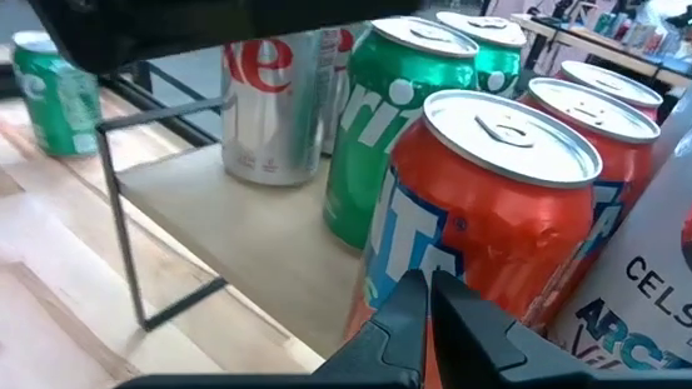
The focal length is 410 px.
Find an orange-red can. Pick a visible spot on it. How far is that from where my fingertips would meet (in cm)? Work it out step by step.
Where the fingertips would meet: pixel (437, 291), depth ≈ 10.9 cm
Orange-red can: pixel (501, 213), depth ≈ 10.2 cm
Ahead = object depth − fingertip depth = 10.2 − 10.9 = -0.7 cm
Right of the fingertips ≈ 1.5 cm
Down from the fingertips ≈ -2.1 cm
Total distance = √(ahead² + right² + down²) = √((-0.7)² + 1.5² + (-2.1)²) = 2.7 cm
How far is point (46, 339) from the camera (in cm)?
30.2
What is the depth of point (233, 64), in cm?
22.5
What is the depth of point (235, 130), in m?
0.246
